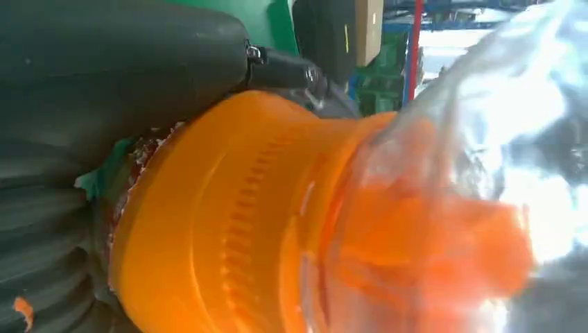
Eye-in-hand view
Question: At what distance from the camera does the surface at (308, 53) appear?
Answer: Somewhere near 73.8 cm.

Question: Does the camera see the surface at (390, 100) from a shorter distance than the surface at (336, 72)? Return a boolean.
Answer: false

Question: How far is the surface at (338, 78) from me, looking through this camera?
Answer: About 77.3 cm from the camera.

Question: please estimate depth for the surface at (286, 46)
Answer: Close to 69.6 cm.

